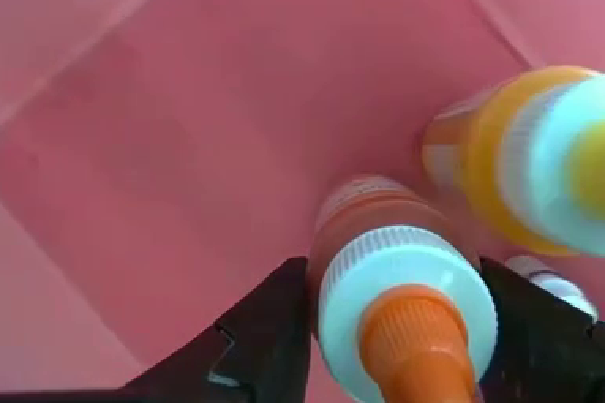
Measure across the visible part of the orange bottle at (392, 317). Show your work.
True size: about 2.8 cm
Edge pixels: (316, 329), (492, 302)
Size in the image = sqrt((492 - 316)^2 + (329 - 302)^2) = 178 px
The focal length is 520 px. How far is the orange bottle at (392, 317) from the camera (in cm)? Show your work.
Depth = focal length * true size / size in the image = 520 * 2.8 / 178 = 8.2 cm
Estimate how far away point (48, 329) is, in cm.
17.6
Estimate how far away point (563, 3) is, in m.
0.166
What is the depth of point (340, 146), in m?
0.169
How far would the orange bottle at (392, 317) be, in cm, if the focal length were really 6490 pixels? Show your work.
Depth = focal length * true size / size in the image = 6490 * 2.8 / 178 = 102.1 cm
